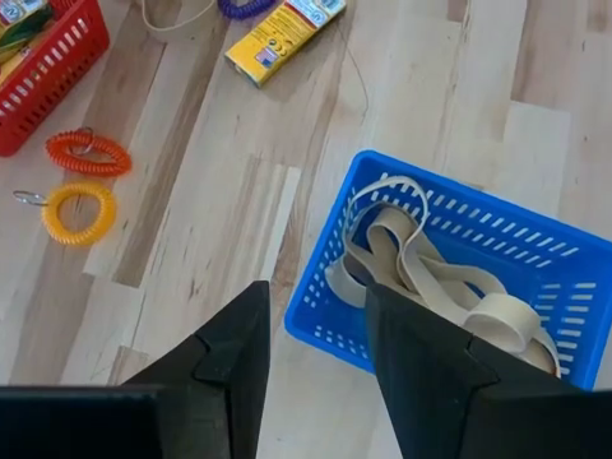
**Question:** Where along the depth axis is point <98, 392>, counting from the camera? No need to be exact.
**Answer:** Approximately 3 cm.

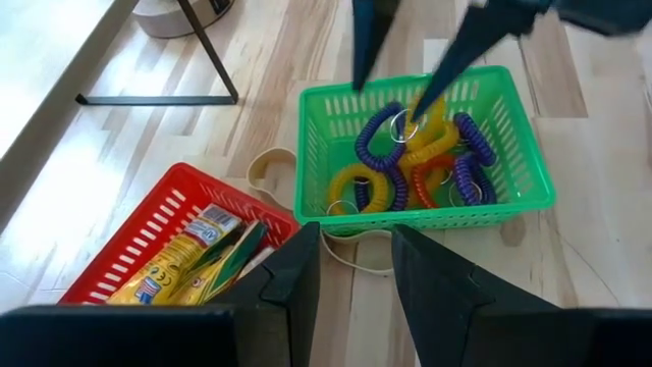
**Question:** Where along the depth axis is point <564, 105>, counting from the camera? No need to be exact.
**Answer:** Approximately 27 cm.

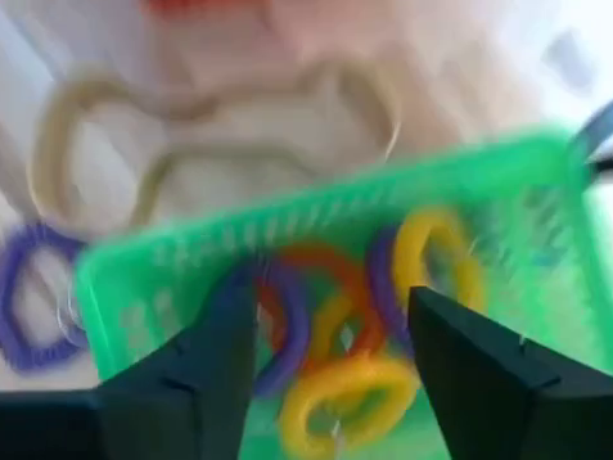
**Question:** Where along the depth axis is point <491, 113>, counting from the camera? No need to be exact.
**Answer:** Approximately 19 cm.

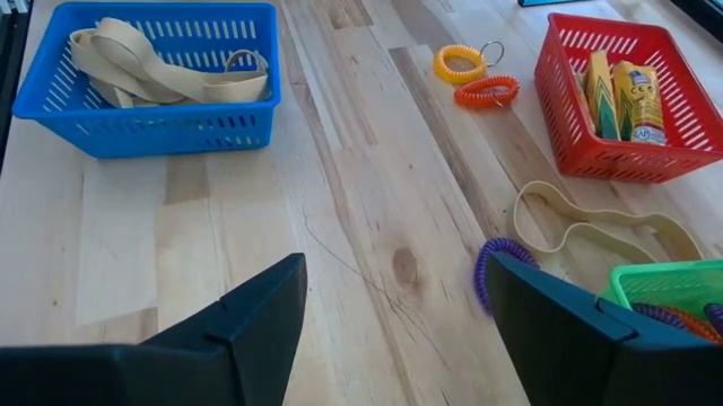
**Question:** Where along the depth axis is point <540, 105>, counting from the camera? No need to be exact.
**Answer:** Approximately 35 cm.

